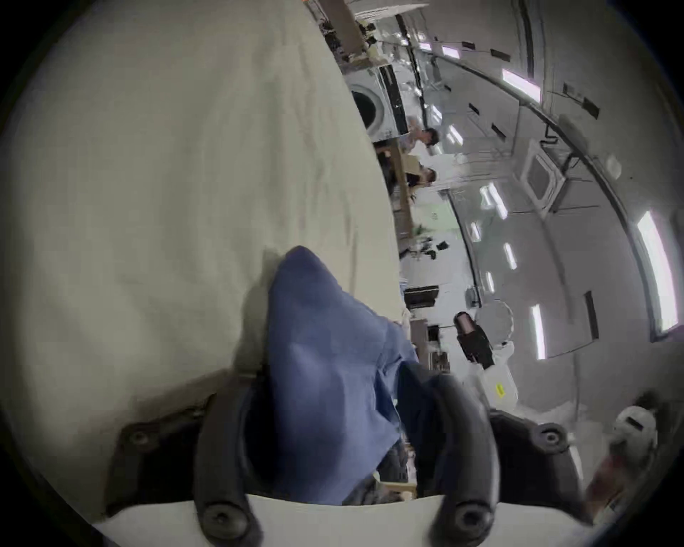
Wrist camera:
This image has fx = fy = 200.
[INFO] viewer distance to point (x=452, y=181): 20 feet
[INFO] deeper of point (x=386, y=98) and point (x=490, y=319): point (x=490, y=319)
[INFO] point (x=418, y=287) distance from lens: 18 feet
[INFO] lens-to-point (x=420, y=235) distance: 15 feet
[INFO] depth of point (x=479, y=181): 19 feet
